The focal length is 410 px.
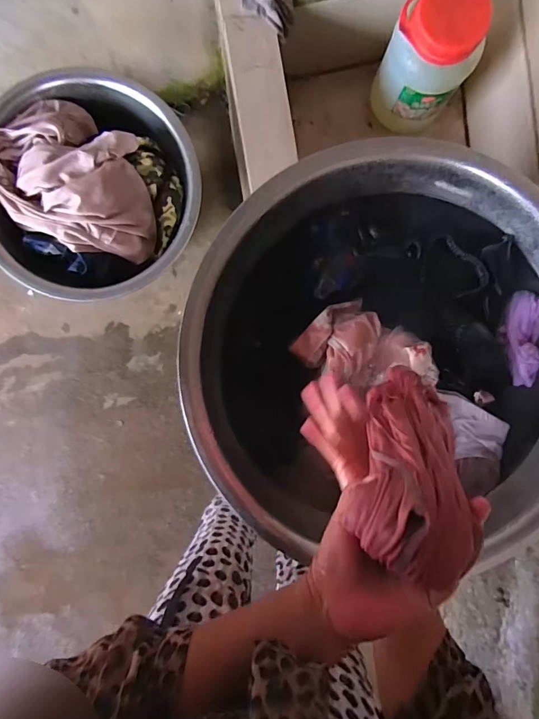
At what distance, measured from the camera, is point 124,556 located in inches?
47.17

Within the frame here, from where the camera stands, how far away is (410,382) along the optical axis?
514 millimetres

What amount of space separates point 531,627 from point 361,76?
1.512 m

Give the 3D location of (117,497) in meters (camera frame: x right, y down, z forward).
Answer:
(-0.436, 0.394, 1.170)

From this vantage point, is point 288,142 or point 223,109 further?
point 223,109

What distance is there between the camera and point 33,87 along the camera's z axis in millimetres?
770

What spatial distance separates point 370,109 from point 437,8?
27.8 centimetres

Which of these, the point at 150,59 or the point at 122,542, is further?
the point at 122,542

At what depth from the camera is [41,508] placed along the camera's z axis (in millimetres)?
1171

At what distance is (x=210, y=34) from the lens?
3.246 feet

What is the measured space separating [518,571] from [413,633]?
3.473 ft

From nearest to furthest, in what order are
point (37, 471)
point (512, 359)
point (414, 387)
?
point (414, 387) → point (512, 359) → point (37, 471)

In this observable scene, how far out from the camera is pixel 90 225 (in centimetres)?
75.2

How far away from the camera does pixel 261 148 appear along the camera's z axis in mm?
798

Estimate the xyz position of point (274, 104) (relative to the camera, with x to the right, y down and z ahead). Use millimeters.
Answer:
(10, -500, 795)

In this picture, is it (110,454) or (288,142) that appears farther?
(110,454)

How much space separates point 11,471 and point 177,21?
4.008 feet

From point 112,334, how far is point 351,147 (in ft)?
2.768

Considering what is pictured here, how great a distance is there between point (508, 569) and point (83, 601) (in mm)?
1254

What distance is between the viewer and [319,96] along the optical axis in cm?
97.5

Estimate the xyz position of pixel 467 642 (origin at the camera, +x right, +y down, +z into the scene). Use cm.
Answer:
(58.0, 82.7, 121.4)

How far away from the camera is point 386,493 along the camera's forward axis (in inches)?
12.59

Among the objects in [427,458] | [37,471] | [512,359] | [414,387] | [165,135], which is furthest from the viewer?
[37,471]
